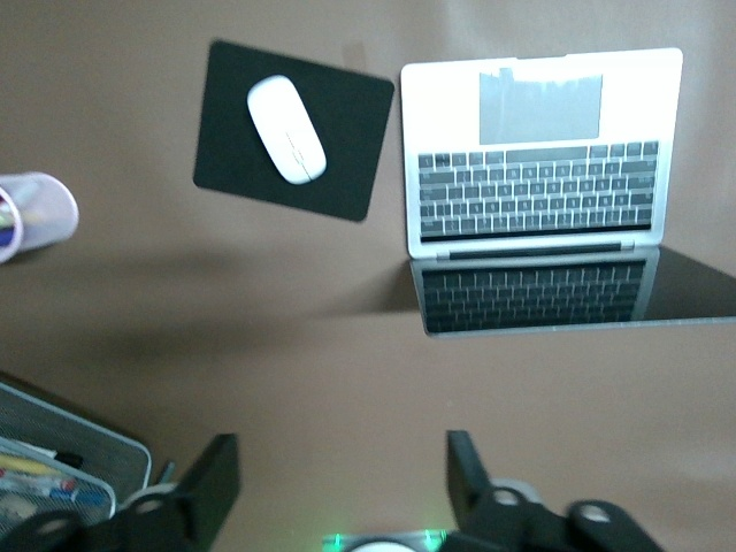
Q: If the laptop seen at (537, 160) started tipping sideways toward the white mouse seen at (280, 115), which side of the laptop, right or left as the camera sees it, would need a brace? Format: JSON
A: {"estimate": "left"}
Q: Which side of the laptop is the white mouse not on, left or right? Format: JSON
A: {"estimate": "right"}
